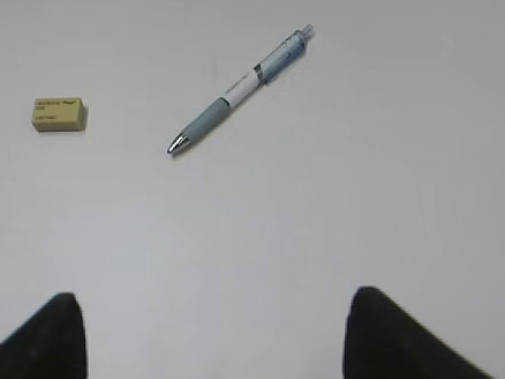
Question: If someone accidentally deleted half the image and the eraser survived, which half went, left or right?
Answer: right

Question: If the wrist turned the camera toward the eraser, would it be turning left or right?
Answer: left

